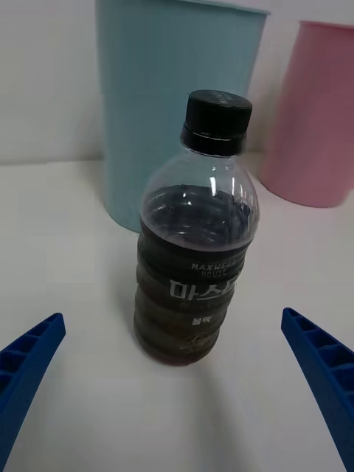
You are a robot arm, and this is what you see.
<question>Can you see whether the light blue bin at (149, 64) or the bottle at (197, 225) is farther from the camera?</question>
<answer>The light blue bin</answer>
<question>I need the actual distance from the bottle at (197, 225) to the pink bin at (310, 148), not the on-screen one.</question>
<answer>33.0 cm</answer>
<question>In this image, is the bottle at (197, 225) narrower than 4.8 cm?</question>
<answer>No</answer>
